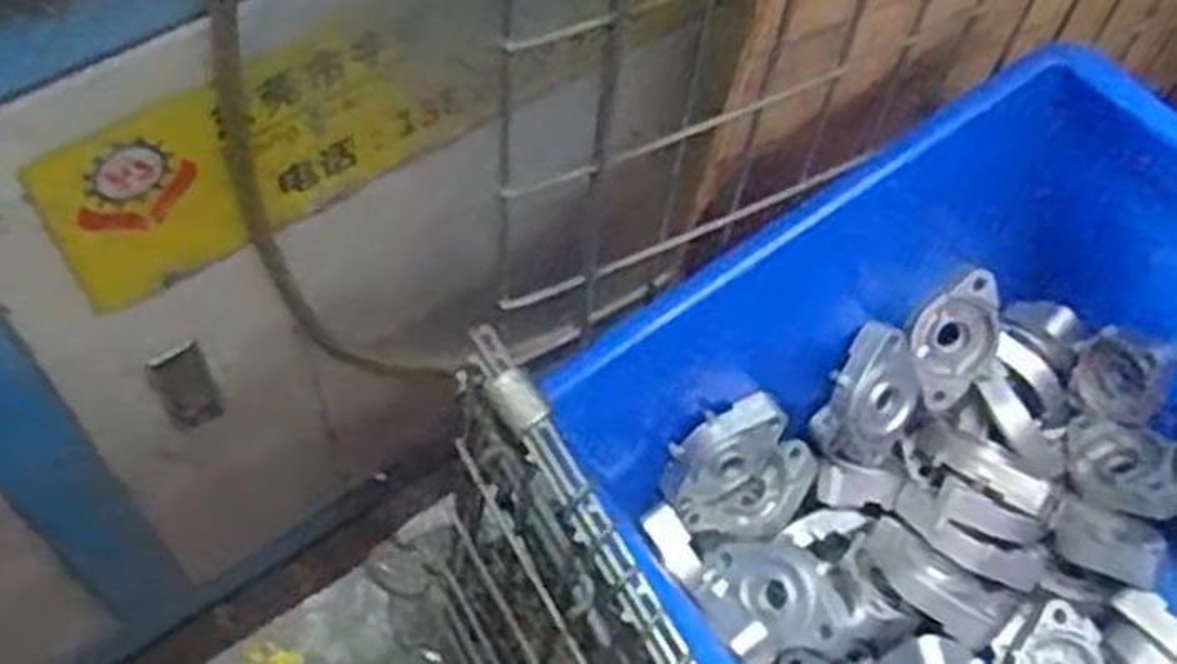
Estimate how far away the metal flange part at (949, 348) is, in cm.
81.0
